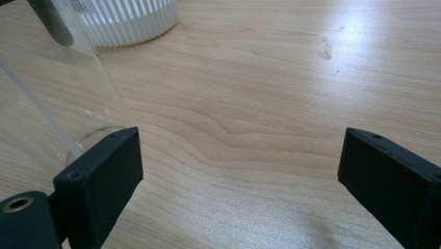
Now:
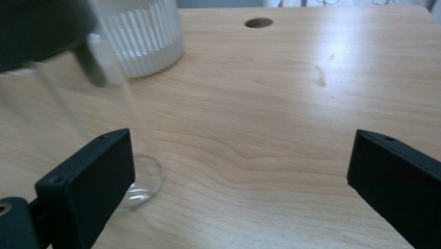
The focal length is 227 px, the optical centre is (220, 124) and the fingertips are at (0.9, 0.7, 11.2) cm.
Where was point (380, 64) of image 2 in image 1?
[396, 37]
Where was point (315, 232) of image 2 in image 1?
[303, 221]
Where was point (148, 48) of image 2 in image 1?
[136, 14]
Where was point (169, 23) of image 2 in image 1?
out of view
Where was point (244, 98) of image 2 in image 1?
[238, 69]
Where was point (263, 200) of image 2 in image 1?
[246, 181]
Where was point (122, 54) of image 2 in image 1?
[107, 20]
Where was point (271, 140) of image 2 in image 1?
[263, 115]
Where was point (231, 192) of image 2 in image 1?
[210, 170]
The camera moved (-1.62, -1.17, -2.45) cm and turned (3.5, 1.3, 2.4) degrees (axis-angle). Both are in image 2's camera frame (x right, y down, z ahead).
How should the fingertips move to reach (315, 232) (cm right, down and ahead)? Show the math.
Match in image 1: (303, 221)
Lens distortion: small
With the camera's turn undone = (303, 221) rotated by (-3.5, -1.3, -2.4) degrees = (304, 233)
Shift in x = 304 - 315 = -11 px
Pixels from centre = 304 - 220 = 84 px
Depth = (focal length × move right - pixels from centre × move ahead) / shift = (227 × (-1.62) - 84 × (-2.45)) / (-11) = (-367.74 - (-205.8)) / (-11) = -161.94 / (-11) = 14.7 cm
Right of the camera ≈ 6.3 cm
Down from the camera ≈ 7.1 cm
From the fingertips = (right, down, depth) - fingertips = (6.3, 7.1, 14.7) - (0.9, 0.7, 11.2) = (5.4, 6.4, 3.5) cm
If I closed now, would that point be between the fingertips? no
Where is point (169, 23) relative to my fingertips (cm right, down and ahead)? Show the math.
Match in image 1: out of view, so can't triangulate
Estimated depth ≈ 28.4 cm
Right of the camera ≈ -6.4 cm
Down from the camera ≈ -12.8 cm
From the fingertips = (right, down, depth) - fingertips = (-6.4, -12.8, 28.4) - (0.9, 0.7, 11.2) = (-7.3, -13.5, 17.2) cm
If I closed now, would that point be between the fingertips? no
